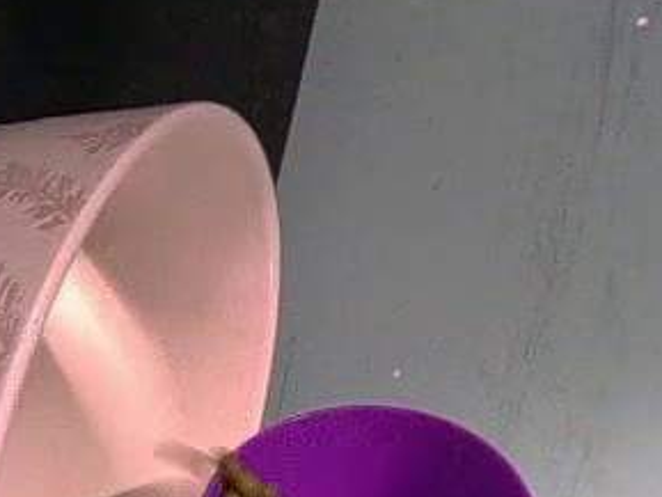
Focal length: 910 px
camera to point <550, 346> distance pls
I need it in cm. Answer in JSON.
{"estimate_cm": 72.2}
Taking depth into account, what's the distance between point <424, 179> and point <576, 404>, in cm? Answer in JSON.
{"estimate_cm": 21.9}
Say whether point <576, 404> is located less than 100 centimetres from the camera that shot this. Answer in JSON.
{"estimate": true}
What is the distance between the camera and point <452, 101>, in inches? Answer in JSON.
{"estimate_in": 30.2}
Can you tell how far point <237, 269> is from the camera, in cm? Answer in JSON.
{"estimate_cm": 22.8}
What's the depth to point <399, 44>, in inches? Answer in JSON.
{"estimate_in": 30.9}
